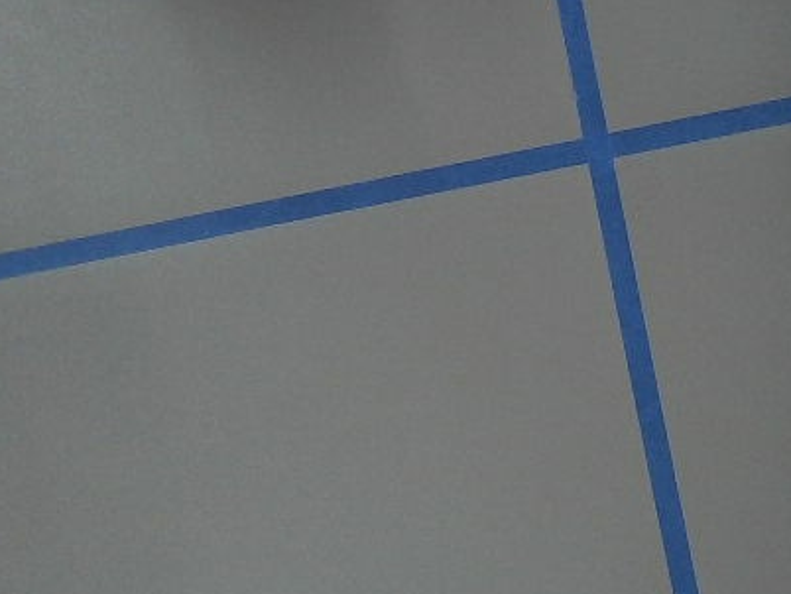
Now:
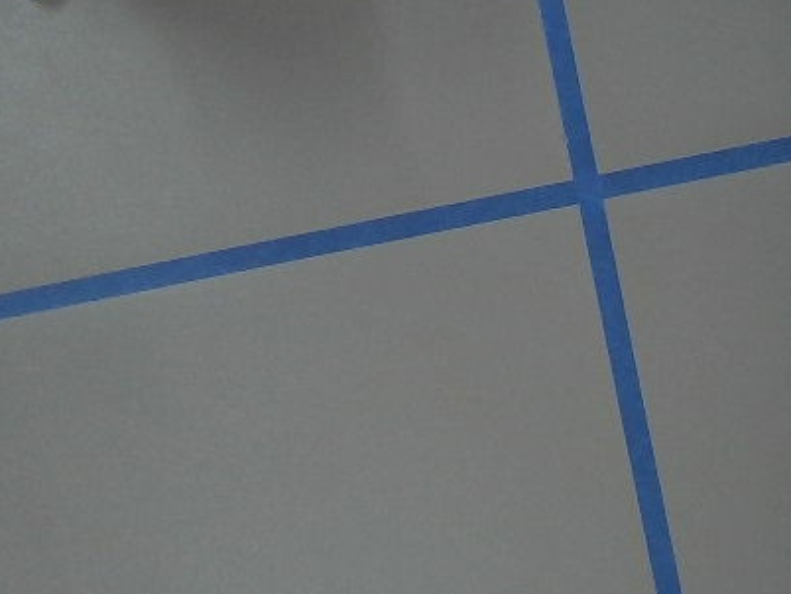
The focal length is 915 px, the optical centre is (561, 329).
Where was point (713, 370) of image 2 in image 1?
[724, 333]
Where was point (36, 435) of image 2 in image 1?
[37, 397]
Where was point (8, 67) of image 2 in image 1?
[5, 21]
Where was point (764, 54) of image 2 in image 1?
[778, 10]
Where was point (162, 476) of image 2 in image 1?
[165, 439]
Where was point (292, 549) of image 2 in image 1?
[297, 513]
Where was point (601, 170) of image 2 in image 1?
[611, 128]
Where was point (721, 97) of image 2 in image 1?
[734, 54]
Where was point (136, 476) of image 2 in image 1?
[139, 439]
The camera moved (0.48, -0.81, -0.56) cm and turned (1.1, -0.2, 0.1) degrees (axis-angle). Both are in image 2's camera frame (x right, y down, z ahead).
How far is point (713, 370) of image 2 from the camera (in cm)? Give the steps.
Same point in image 1: (724, 333)
Lens distortion: small
Without the rotation = (724, 333) rotated by (-1.1, 0.2, -0.1) degrees = (727, 350)
Parallax in y = 350 - 370 = -20 px
Pixels from centre = 350 - 329 = 21 px
Depth = (focal length · move down - pixels from centre · move ahead) / parallax = (915 · (-0.81) - 21 · (-0.56)) / (-20) = (-741.15 - (-11.76)) / (-20) = -729.39 / (-20) = 36.5 cm
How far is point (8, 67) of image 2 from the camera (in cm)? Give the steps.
Same point in image 1: (5, 21)
Lens distortion: small
Without the rotation = (5, 21) rotated by (-1.1, 0.2, -0.1) degrees = (12, 42)
Parallax in y = 42 - 67 = -25 px
Pixels from centre = 42 - 329 = -287 px
Depth = (focal length · move down - pixels from centre · move ahead) / parallax = (915 · (-0.81) - (-287) · (-0.56)) / (-25) = (-741.15 - 160.72) / (-25) = -901.87 / (-25) = 36.1 cm
